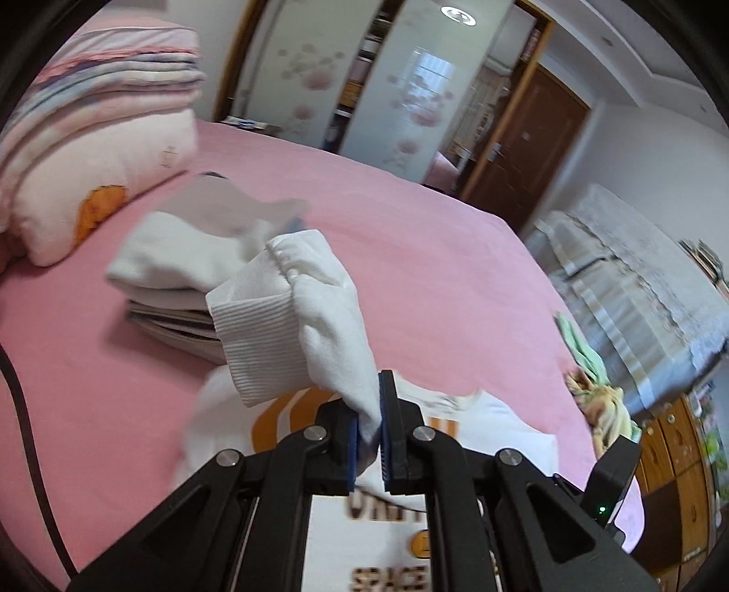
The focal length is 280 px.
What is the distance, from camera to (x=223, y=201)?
0.321 meters

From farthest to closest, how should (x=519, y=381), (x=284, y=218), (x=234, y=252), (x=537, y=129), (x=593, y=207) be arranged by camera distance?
1. (x=537, y=129)
2. (x=593, y=207)
3. (x=519, y=381)
4. (x=284, y=218)
5. (x=234, y=252)

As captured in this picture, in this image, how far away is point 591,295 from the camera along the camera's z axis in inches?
45.73

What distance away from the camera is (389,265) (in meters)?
0.659

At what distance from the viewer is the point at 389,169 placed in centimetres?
190.3

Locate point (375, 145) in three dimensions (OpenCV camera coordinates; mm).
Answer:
(93, -1186, 1789)

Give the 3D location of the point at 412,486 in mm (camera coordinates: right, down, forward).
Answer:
(14, 50, 67)

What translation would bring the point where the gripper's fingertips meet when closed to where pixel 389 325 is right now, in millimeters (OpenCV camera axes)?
(49, -4, 379)

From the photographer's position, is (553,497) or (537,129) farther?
(537,129)

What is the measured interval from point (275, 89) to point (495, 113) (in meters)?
1.642

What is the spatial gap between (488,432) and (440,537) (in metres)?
0.427

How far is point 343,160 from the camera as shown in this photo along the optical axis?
124.5 cm

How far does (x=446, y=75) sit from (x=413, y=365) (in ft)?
6.603

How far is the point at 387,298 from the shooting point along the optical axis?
1.862 feet

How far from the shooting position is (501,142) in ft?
7.007

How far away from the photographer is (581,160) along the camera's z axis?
1941mm

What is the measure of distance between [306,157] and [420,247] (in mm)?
708

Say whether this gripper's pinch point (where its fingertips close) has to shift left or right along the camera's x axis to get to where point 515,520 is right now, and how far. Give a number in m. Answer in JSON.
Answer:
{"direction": "right", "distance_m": 0.035}

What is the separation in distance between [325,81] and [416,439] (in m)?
2.143

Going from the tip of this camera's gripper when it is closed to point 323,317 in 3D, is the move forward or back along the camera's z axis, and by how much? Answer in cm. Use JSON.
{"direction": "back", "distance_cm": 2.7}

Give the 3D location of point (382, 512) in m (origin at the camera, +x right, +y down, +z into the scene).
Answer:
(0.023, 0.240, 0.266)

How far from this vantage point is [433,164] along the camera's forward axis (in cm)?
188.7

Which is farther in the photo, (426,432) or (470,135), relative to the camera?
(470,135)

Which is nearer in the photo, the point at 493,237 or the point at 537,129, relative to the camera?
the point at 493,237

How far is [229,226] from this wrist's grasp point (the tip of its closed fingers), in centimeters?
25.5

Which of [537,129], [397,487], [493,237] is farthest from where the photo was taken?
[537,129]

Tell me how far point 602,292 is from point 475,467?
1.643m
